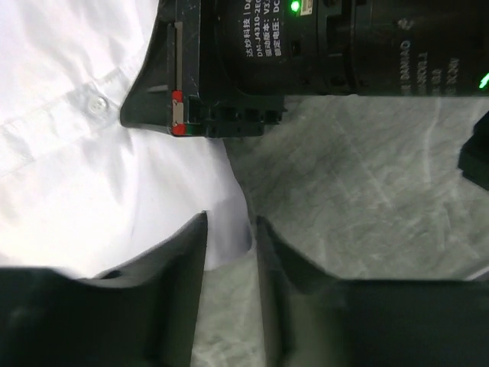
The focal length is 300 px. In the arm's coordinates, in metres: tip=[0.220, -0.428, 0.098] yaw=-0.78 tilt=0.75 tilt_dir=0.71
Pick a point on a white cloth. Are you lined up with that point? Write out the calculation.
White cloth: pixel (95, 190)
Spot straight below the gripper: (229, 198)
Offset right in the image: about -0.095 m
Offset up in the image: about 0.004 m
Image right, in the arm's axes = (cos(yaw), sin(yaw)) = (cos(-0.78), sin(-0.78)) = (0.711, -0.703)
Image up, in the arm's axes = (-sin(yaw), cos(yaw)) = (0.703, 0.711)
Move = offset right * image right + offset up * image up = -0.095 * (0.711, -0.703) + 0.004 * (0.703, 0.711) = (-0.065, 0.070) m
Goal = tip + move = (0.220, -0.428) + (-0.065, 0.070) = (0.155, -0.358) m
Length of the move = sqrt((-0.065)^2 + 0.070^2) = 0.096 m
Lined up (within 0.02 m)? 0.096 >= 0.02, so no
